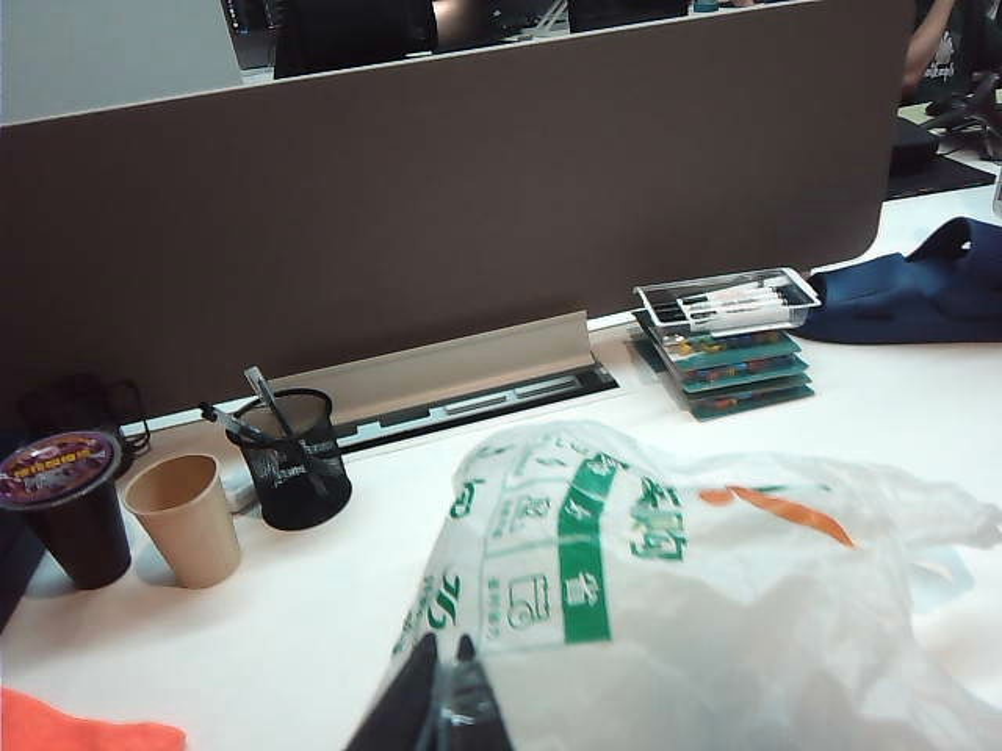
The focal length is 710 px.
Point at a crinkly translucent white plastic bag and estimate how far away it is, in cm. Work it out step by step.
Position in the image: (648, 601)
Endpoints: (422, 584), (909, 588)
Span in pixels = sqrt((909 - 422)^2 + (588 - 584)^2) = 487 px
True span: about 23.9 cm
Distance from the camera = focal length * true span / span in pixels = 710 * 23.9 / 487 = 34.8 cm
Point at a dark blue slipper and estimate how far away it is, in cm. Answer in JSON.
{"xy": [941, 293], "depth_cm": 76.5}
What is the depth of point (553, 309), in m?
0.86
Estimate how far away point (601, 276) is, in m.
0.86
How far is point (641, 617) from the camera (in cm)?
32.0
